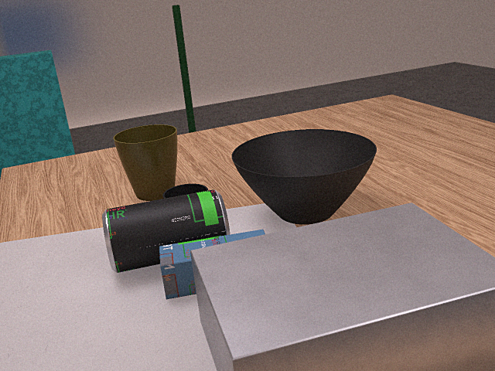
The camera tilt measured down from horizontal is 22°.
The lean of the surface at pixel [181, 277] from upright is 0°.
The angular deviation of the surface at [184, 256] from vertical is 89°.
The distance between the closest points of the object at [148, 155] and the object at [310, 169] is 10.1 centimeters.
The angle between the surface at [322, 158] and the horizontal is 58°.
